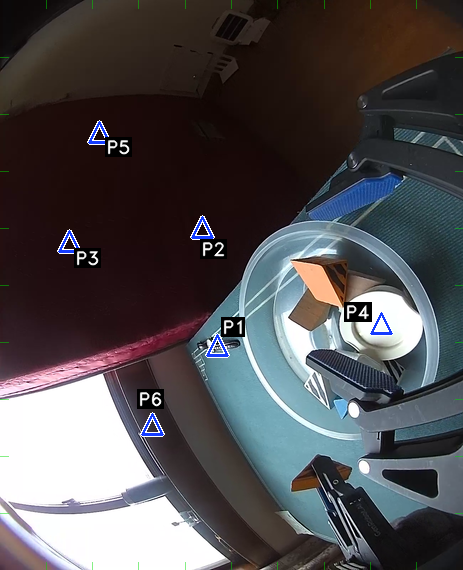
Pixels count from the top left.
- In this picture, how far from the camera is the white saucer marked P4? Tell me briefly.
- Roughly 13.9 centimeters.
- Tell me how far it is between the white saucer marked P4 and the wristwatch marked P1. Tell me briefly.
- Around 31.6 centimeters.
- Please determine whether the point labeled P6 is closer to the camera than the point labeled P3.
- Nope.
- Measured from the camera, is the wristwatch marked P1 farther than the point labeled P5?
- Nope.
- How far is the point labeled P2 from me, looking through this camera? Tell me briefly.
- Close to 54.5 centimeters.
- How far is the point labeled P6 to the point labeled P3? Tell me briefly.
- Close to 54.1 centimeters.
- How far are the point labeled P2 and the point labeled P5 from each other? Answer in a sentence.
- They're about 71.2 centimeters apart.
